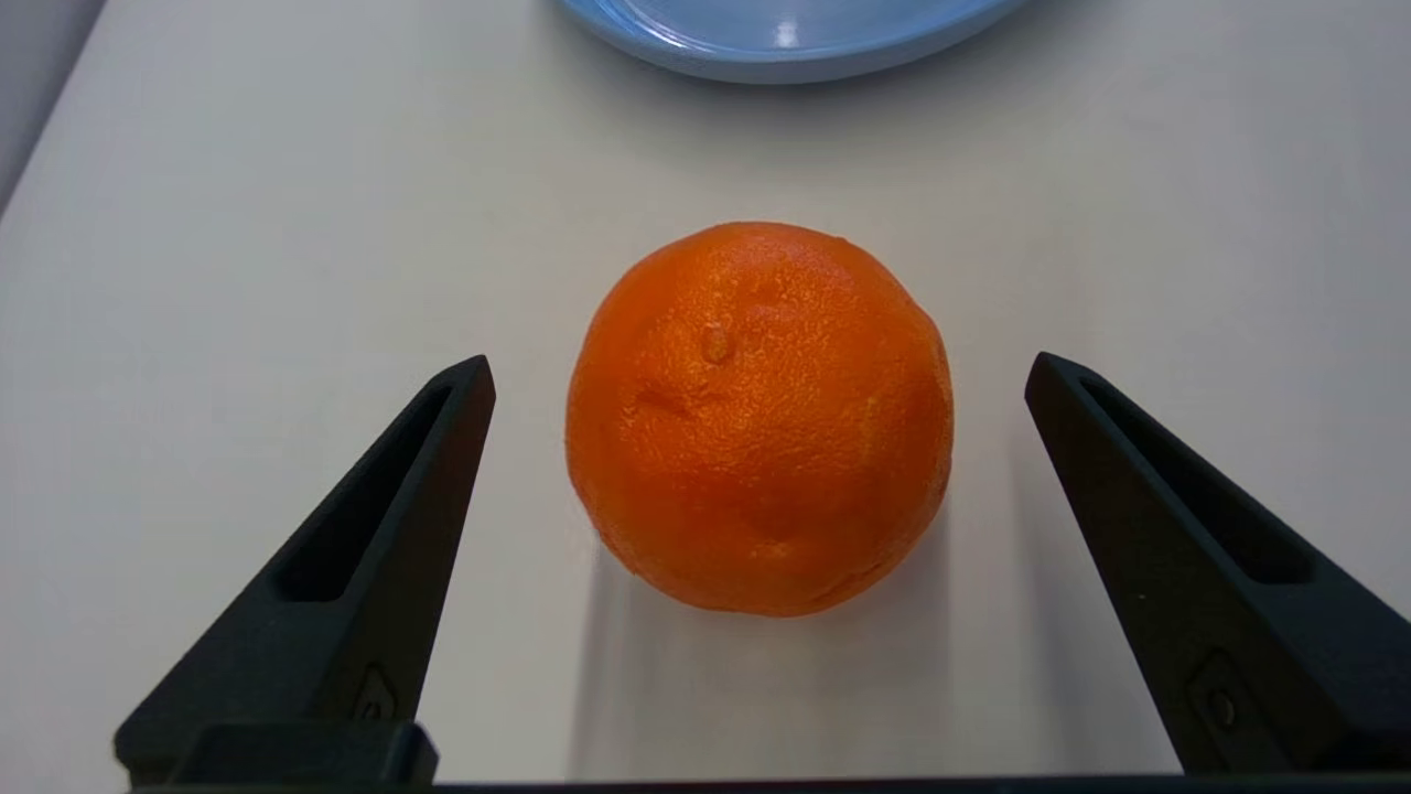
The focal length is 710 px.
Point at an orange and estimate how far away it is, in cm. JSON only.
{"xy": [762, 431], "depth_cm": 10.7}
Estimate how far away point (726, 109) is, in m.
0.22
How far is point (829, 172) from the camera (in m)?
0.21
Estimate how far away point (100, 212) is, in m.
0.25
